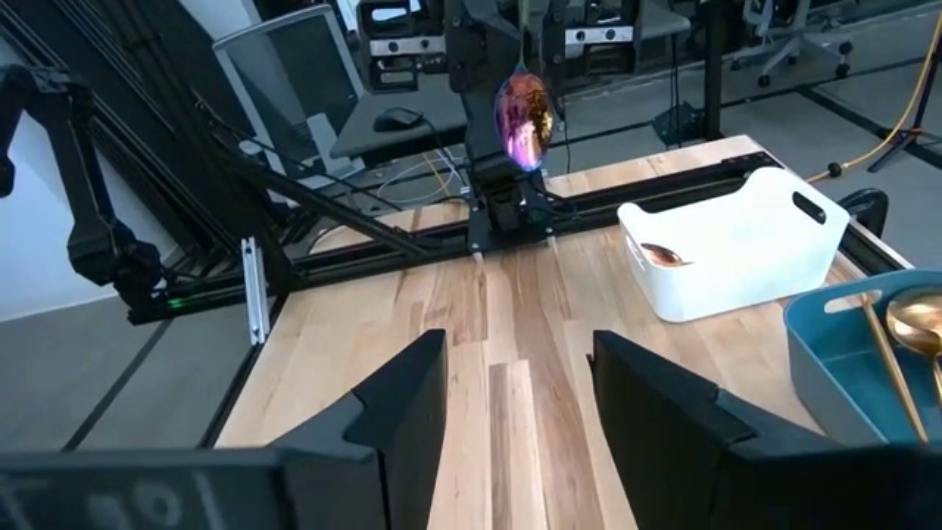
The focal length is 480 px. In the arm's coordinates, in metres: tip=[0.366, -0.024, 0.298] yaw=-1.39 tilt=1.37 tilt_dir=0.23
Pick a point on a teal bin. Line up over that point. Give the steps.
Teal bin: pixel (835, 389)
Going straight down, the gripper lands: below the picture
Error right in the picture ≈ 0.189 m
Error up in the picture ≈ 0.147 m
Picture right, in the arm's axes = (cos(yaw), sin(yaw)) = (cos(-1.39), sin(-1.39)) = (0.180, -0.984)
Picture up, in the arm's axes = (-sin(yaw), cos(yaw)) = (0.984, 0.180)
Move = error right × picture right + error up × picture up = 0.189 × (0.180, -0.984) + 0.147 × (0.984, 0.180) = (0.179, -0.160) m
Target = tip + move = (0.366, -0.024) + (0.179, -0.160) = (0.545, -0.184) m
Distance to move = √(0.179² + (-0.160)²) = 0.240 m
Lined up before the move (within 0.02 m)? 0.240 ≥ 0.02, so no
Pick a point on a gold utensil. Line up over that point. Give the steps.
Gold utensil: pixel (880, 339)
Going straight down, the gripper lands: below the picture
Error right in the picture ≈ 0.259 m
Error up in the picture ≈ 0.203 m
Picture right, in the arm's axes = (cos(yaw), sin(yaw)) = (cos(-1.39), sin(-1.39)) = (0.180, -0.984)
Picture up, in the arm's axes = (-sin(yaw), cos(yaw)) = (0.984, 0.180)
Move = error right × picture right + error up × picture up = 0.259 × (0.180, -0.984) + 0.203 × (0.984, 0.180) = (0.246, -0.218) m
Target = tip + move = (0.366, -0.024) + (0.246, -0.218) = (0.612, -0.242) m
Distance to move = √(0.246² + (-0.218)²) = 0.329 m
Lined up before the move (within 0.02 m)? 0.329 ≥ 0.02, so no
